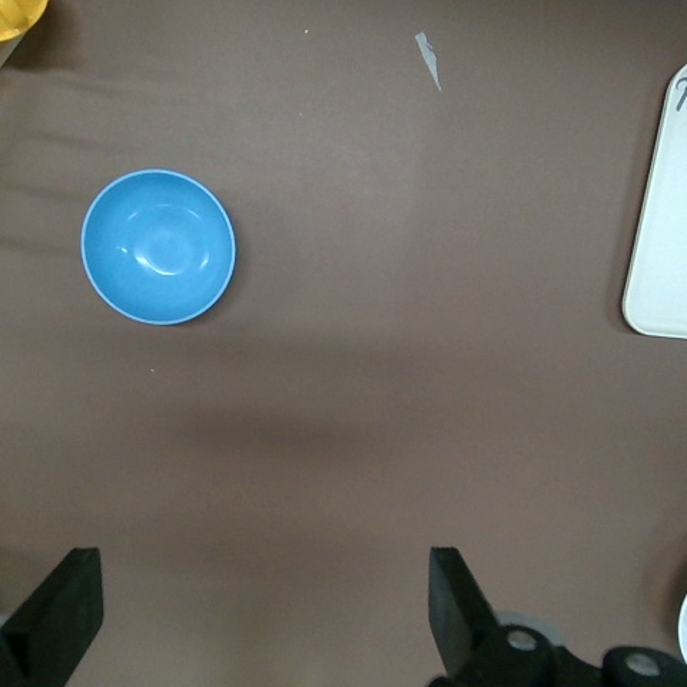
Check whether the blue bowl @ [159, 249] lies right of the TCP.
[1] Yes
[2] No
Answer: [2] No
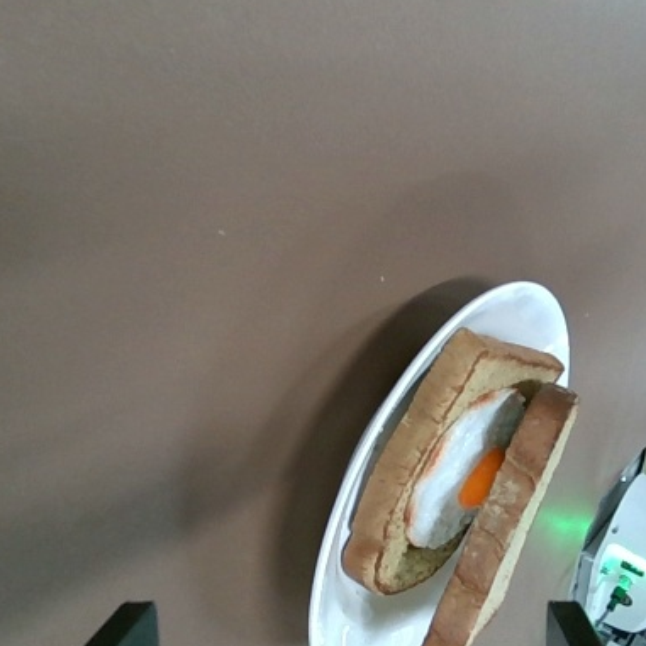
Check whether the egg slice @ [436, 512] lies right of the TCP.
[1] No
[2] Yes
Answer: [2] Yes
